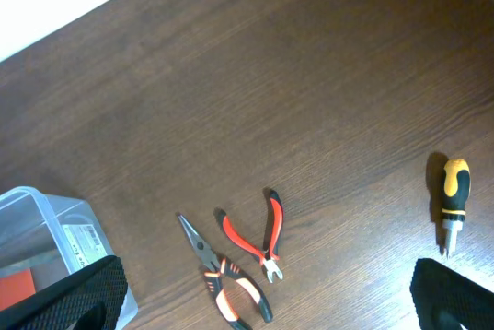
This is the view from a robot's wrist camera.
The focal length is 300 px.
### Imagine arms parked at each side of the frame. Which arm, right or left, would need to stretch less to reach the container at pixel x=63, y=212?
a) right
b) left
b

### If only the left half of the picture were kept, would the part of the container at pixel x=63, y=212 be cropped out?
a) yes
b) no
b

